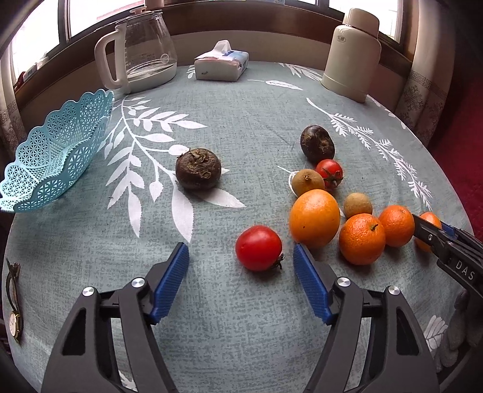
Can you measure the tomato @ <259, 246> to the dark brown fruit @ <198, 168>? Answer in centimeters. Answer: 7.9 centimeters
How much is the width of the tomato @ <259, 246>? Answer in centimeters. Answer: 2.9 centimeters
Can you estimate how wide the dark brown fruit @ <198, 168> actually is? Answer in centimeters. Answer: 3.9 centimeters
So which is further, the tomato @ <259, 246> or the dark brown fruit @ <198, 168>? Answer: the dark brown fruit
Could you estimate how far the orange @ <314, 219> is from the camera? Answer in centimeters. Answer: 11.0 centimeters
